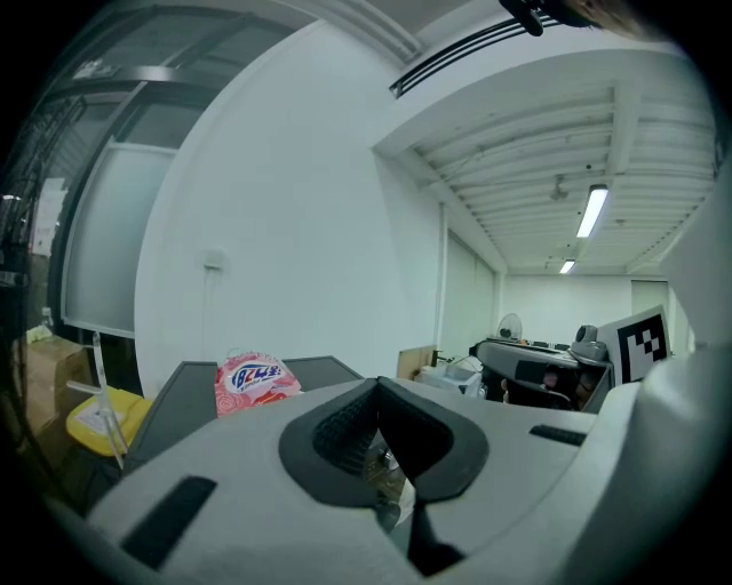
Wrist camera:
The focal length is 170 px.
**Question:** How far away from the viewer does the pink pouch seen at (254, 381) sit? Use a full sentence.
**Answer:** The distance from the camera to the pink pouch seen at (254, 381) is 0.35 metres.

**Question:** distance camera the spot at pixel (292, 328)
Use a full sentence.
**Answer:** From the viewpoint of this photo, the spot at pixel (292, 328) is 0.89 metres away.

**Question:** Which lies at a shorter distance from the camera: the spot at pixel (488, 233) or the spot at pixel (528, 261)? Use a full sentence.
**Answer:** Between the spot at pixel (528, 261) and the spot at pixel (488, 233), the nearer to the camera turns out to be the spot at pixel (488, 233).

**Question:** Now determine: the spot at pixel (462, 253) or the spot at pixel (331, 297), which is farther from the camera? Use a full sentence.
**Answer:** Given the spot at pixel (462, 253) and the spot at pixel (331, 297), the farther one from the lens is the spot at pixel (462, 253).

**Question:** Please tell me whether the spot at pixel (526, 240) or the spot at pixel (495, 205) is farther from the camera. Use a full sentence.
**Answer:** Of the pair the spot at pixel (526, 240) and the spot at pixel (495, 205), the one farther out is the spot at pixel (526, 240).

